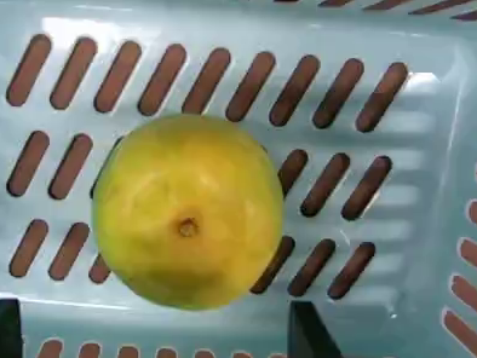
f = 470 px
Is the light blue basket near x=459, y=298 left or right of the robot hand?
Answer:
right
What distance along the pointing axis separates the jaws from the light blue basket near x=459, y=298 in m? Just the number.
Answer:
0.070
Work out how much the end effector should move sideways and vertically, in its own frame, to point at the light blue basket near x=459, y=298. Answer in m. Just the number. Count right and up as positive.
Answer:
0.142, -0.027
